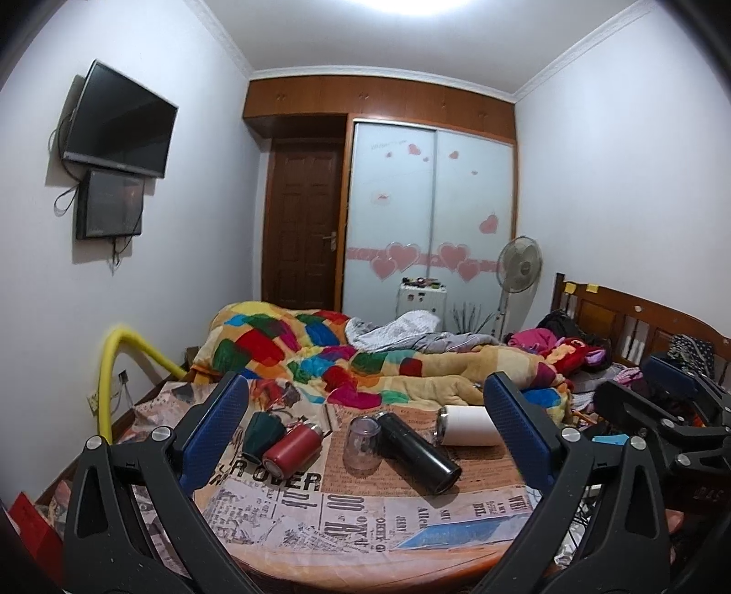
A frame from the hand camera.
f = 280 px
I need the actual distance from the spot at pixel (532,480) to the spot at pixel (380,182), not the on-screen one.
7.8 ft.
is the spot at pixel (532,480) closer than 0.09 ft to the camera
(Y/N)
N.
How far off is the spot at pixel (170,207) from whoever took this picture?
4.4 ft.
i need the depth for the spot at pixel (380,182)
7.3 ft.
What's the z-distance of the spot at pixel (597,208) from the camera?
3.9 ft.
